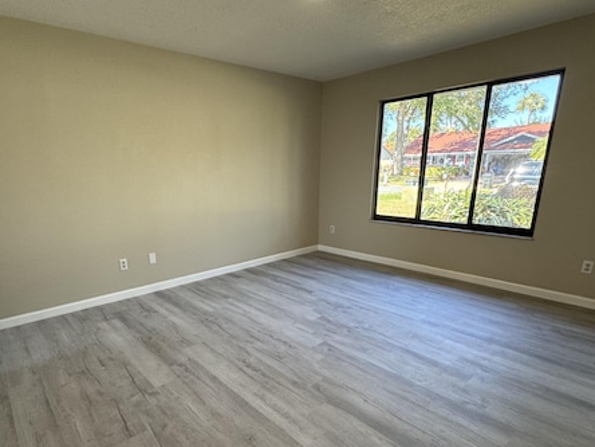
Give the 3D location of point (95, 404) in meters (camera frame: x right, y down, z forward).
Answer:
(-1.19, 1.06, 1.71)

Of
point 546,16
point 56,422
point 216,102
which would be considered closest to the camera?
point 56,422

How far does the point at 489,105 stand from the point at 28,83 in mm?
4441

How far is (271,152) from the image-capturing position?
188 inches

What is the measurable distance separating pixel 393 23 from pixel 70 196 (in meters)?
3.28

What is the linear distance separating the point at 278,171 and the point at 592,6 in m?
3.23

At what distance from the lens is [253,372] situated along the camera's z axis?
2.14m

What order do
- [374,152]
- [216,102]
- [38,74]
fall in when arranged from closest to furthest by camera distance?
[38,74]
[216,102]
[374,152]

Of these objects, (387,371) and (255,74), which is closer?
(387,371)

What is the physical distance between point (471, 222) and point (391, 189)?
106 centimetres

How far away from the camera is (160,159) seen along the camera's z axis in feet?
11.6

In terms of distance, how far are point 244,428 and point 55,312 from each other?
2.37 meters

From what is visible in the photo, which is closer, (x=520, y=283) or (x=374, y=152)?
(x=520, y=283)

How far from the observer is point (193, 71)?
376 cm

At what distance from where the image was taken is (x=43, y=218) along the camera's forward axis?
274 centimetres

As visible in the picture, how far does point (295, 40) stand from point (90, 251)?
290cm

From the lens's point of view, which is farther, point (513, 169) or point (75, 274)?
point (513, 169)

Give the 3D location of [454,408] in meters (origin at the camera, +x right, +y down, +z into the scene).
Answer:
(0.86, 1.05, 1.93)

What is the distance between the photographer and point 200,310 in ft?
10.1

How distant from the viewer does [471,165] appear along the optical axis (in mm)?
4196

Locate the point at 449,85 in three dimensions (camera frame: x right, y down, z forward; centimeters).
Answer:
(162, -149, 423)

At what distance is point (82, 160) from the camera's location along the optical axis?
9.65 ft

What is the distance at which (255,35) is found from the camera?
10.9 ft
